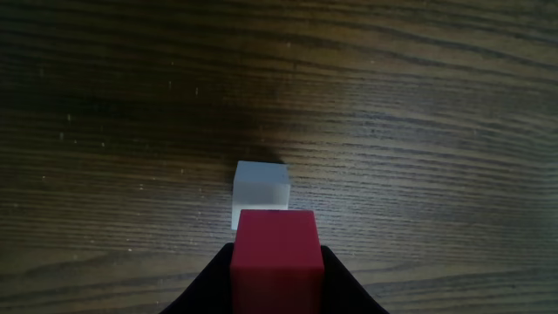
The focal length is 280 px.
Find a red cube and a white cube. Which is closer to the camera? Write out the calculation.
Red cube: at (275, 251), depth ≈ 8.1 cm
White cube: at (260, 185), depth ≈ 12.9 cm
Comparison: 8.1 < 12.9
Closer: red cube
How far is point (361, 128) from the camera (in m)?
0.146
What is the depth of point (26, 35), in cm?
12.6
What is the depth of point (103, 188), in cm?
15.1
